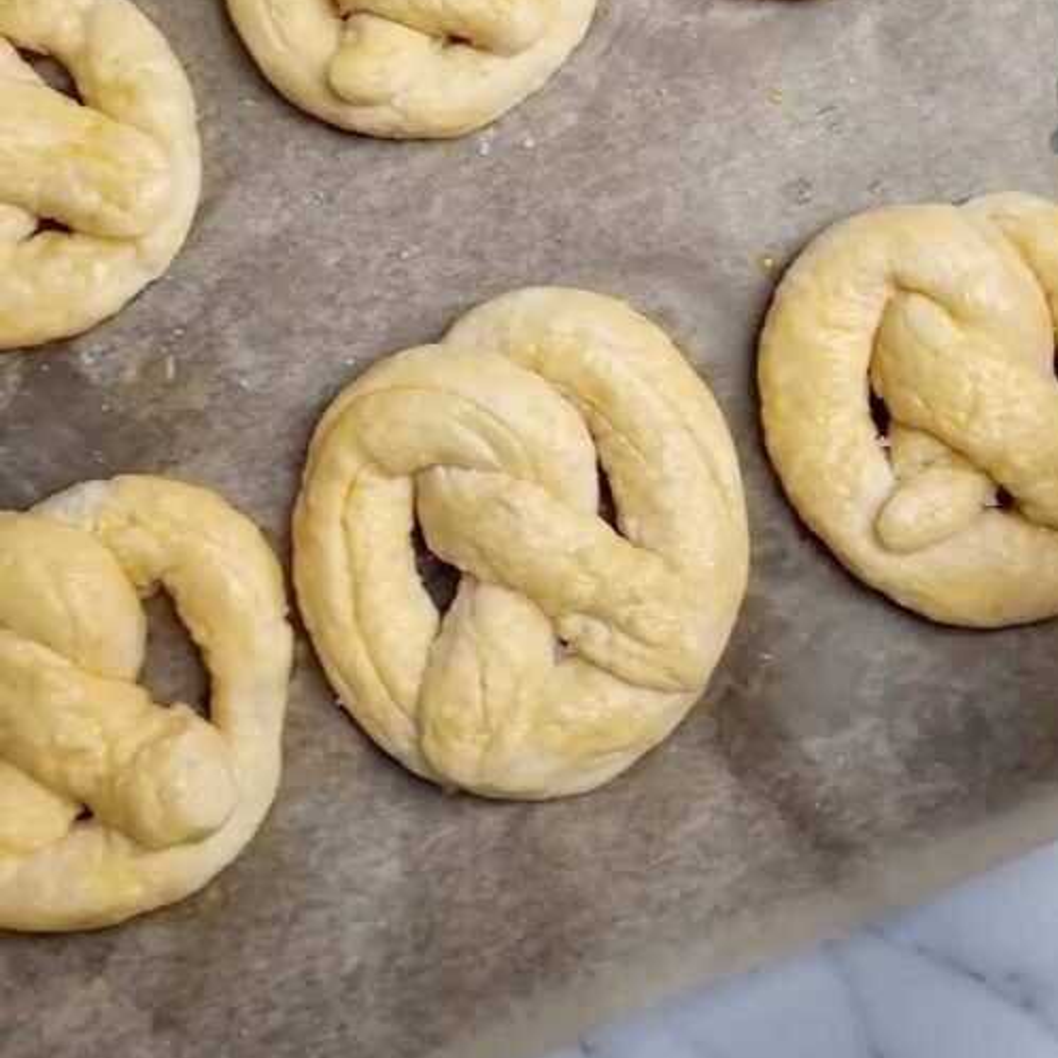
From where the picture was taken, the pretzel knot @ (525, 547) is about 65.7 centimeters away.
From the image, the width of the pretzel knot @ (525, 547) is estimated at 10.0 centimeters.
